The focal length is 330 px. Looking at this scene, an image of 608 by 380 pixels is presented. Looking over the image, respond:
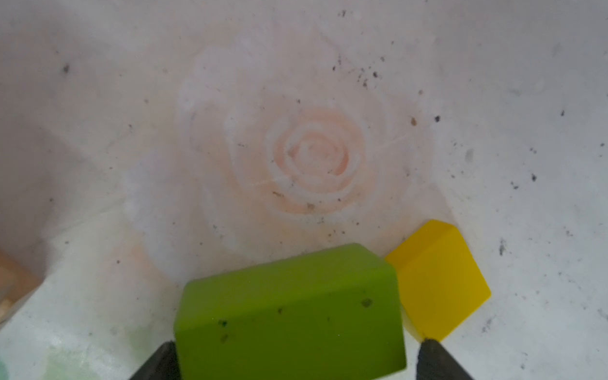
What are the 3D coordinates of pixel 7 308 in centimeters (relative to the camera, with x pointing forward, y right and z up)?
(8.5, -7.7, -2.9)

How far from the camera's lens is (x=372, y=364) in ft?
0.319

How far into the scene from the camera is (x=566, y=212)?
0.144 meters

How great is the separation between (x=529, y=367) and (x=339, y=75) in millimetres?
144

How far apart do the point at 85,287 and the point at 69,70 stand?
2.41 inches

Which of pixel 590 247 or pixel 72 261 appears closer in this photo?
pixel 72 261

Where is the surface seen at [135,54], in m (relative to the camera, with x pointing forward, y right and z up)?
(0.098, -0.052, 0.039)

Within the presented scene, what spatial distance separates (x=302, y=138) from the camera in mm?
113

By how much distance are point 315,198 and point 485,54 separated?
0.283 ft

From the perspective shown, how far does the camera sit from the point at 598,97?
0.466ft

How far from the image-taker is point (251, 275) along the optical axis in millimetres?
105

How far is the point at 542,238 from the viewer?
142mm

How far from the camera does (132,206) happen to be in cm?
10.2

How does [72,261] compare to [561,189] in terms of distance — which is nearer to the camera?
[72,261]

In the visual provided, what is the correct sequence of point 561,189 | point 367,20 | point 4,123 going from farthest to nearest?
point 561,189 > point 367,20 > point 4,123

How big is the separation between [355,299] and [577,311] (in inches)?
4.89

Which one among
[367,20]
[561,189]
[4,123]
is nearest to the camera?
[4,123]

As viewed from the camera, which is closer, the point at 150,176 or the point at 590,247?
the point at 150,176

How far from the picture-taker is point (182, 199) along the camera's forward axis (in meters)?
0.106

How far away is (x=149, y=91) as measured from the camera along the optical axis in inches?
3.94

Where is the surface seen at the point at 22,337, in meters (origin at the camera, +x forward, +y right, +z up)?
(0.099, -0.084, -0.041)

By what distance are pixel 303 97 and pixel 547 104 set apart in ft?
0.345

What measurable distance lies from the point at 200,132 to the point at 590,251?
17.4cm
